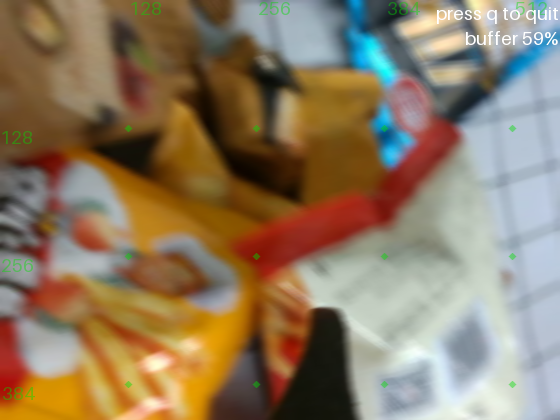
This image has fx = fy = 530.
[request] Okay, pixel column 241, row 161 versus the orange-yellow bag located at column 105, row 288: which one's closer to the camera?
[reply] orange-yellow bag located at column 105, row 288
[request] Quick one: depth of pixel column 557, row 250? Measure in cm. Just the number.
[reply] 37.2
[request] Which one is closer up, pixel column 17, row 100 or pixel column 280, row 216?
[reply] pixel column 17, row 100
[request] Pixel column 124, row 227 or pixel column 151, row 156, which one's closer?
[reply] pixel column 124, row 227
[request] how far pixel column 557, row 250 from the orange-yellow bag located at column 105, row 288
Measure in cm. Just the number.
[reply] 32.6
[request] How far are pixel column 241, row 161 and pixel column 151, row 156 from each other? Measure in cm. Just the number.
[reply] 4.3
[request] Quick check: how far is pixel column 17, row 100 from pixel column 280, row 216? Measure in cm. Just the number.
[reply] 10.8
